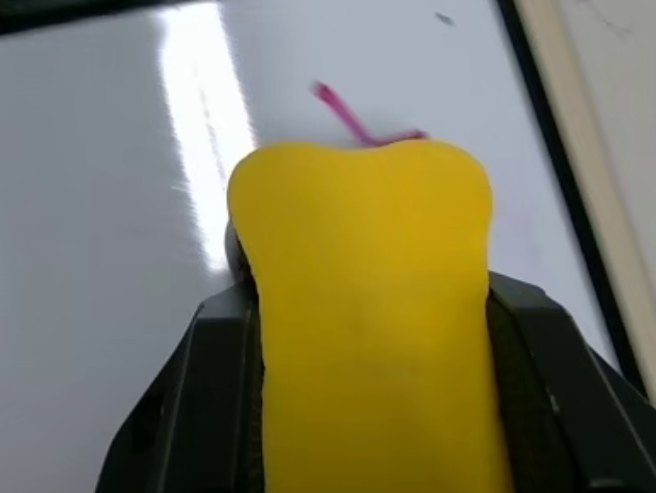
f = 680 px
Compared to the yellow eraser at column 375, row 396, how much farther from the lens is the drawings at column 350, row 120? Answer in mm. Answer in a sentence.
The depth of the drawings at column 350, row 120 exceeds that of the yellow eraser at column 375, row 396 by 44 mm.
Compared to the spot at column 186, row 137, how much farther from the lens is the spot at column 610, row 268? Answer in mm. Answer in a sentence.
The depth of the spot at column 610, row 268 exceeds that of the spot at column 186, row 137 by 21 mm.
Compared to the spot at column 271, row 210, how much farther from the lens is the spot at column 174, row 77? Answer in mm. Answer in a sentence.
The depth of the spot at column 174, row 77 exceeds that of the spot at column 271, row 210 by 26 mm.
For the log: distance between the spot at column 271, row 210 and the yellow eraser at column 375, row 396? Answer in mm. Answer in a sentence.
The actual distance between the spot at column 271, row 210 and the yellow eraser at column 375, row 396 is close to 29 mm.
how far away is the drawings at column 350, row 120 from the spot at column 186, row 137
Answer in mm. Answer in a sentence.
The segment joining the spot at column 186, row 137 and the drawings at column 350, row 120 has a length of 30 mm.
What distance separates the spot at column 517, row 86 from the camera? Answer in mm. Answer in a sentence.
Seen from the camera, the spot at column 517, row 86 lies at a depth of 134 mm.
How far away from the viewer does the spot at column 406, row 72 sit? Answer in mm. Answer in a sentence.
The spot at column 406, row 72 is at a depth of 128 mm.
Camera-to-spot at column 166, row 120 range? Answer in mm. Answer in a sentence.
The spot at column 166, row 120 has a depth from the camera of 117 mm.
